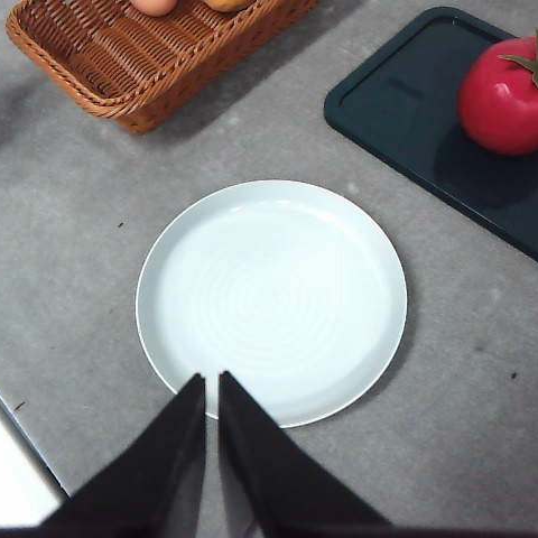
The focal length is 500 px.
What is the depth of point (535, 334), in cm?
32.3
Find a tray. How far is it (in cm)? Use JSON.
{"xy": [414, 118], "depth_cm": 40.8}
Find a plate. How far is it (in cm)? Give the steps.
Pixel: (270, 298)
Endpoints: (139, 278), (405, 324)
Span in the image = sqrt((405 - 139)^2 + (324 - 278)^2) = 270 px
Real span ≈ 18.7 cm
Distance = focal length * real span / span in the image = 500 * 18.7 / 270 = 34.6 cm
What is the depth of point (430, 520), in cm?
29.0
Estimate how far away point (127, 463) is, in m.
0.08
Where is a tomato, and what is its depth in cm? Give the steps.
Pixel: (509, 100)
Endpoints: (507, 39), (507, 154)
Span in the image = 154 - 39 = 115 px
Real span ≈ 7.6 cm
Distance = focal length * real span / span in the image = 500 * 7.6 / 115 = 33.0 cm
